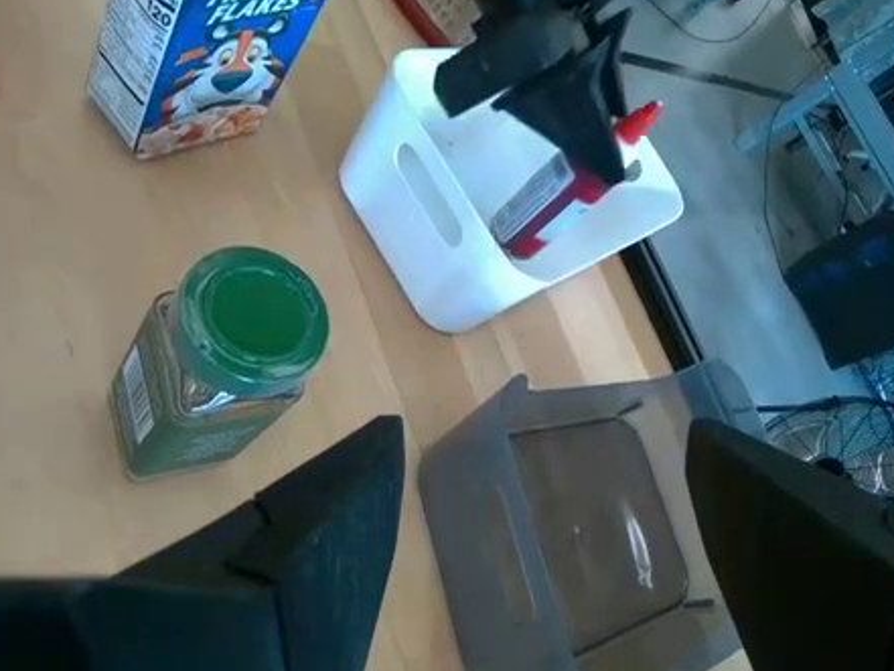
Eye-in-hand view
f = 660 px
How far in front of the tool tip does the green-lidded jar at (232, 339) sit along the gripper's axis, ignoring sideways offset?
That'd be 0.077 meters.
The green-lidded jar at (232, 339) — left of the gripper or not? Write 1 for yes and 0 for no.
1
